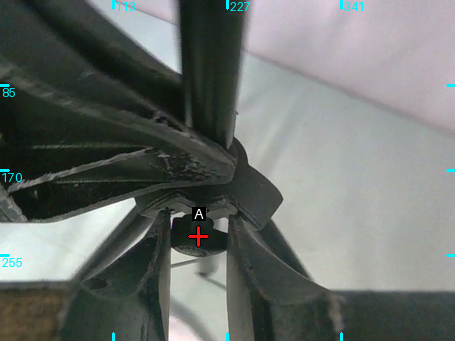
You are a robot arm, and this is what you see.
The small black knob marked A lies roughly 0.016 metres from the fingertips.
